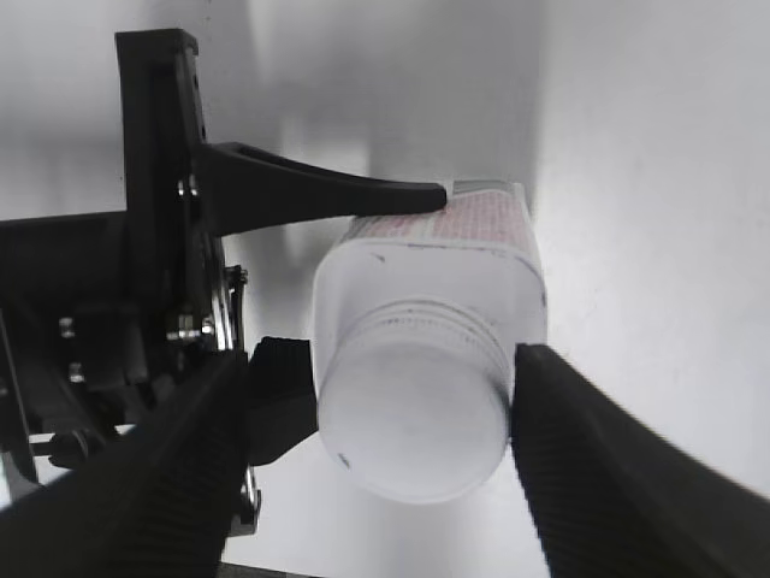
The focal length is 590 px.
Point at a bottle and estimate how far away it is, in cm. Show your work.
Position in the image: (426, 300)
Edges: (312, 342), (542, 342)
Size in the image = 542 - 312 = 230 px
Physical size ≈ 5.5 cm
Depth = focal length · physical size / size in the image = 590 · 5.5 / 230 = 14.1 cm
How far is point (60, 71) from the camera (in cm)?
23.3
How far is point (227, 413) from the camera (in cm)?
10.3
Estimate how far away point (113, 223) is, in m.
0.157
